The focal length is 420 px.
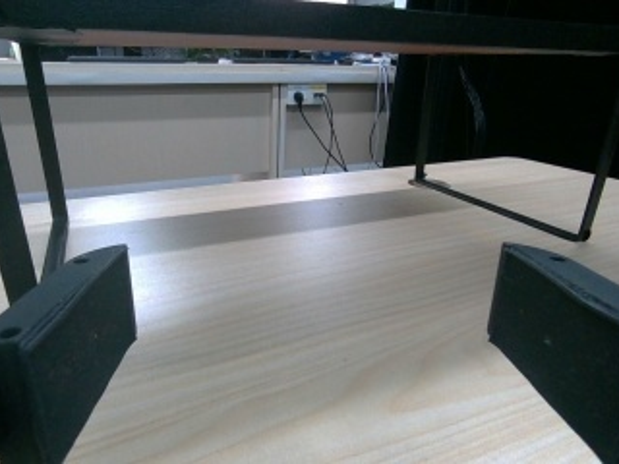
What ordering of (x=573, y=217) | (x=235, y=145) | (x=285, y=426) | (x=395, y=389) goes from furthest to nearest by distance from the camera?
(x=235, y=145) > (x=573, y=217) > (x=395, y=389) > (x=285, y=426)

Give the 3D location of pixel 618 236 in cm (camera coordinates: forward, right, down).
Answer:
(39.8, 27.8, 0.4)

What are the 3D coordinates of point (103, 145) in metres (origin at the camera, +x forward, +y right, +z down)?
(1.237, -0.629, -0.263)

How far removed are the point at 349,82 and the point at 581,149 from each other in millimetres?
824

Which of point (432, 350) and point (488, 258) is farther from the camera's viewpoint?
point (488, 258)

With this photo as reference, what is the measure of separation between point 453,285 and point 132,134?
1216 mm

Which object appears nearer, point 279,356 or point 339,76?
point 279,356

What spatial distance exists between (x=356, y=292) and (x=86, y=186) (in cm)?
123.4

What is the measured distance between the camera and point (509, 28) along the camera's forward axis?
10.52 inches

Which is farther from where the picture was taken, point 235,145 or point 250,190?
point 235,145

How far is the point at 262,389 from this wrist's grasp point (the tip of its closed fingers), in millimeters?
104

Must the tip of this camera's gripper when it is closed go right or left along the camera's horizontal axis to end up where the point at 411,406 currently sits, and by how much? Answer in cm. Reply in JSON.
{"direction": "right", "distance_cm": 4.4}

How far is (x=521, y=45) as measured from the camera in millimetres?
277

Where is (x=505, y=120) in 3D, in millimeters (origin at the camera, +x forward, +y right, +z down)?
(1230, 554, -315)

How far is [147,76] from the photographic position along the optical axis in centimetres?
121.9

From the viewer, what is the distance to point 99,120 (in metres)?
1.21

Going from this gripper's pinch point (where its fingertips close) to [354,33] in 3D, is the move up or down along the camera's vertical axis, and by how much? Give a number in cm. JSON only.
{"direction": "up", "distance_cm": 11.1}

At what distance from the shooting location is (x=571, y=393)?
0.08 metres

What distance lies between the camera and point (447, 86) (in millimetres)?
1353

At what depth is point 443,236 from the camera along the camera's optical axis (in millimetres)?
380

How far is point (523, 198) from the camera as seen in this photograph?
19.78 inches

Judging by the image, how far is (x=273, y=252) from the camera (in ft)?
1.08

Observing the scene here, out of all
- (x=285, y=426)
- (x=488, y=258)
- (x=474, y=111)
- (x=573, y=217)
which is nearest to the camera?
(x=285, y=426)

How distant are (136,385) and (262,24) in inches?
7.06

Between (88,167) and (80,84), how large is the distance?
0.24 metres

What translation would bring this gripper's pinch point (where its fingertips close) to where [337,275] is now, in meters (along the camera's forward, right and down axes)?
(0.188, 0.018, 0.023)

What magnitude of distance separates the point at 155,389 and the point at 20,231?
92 mm
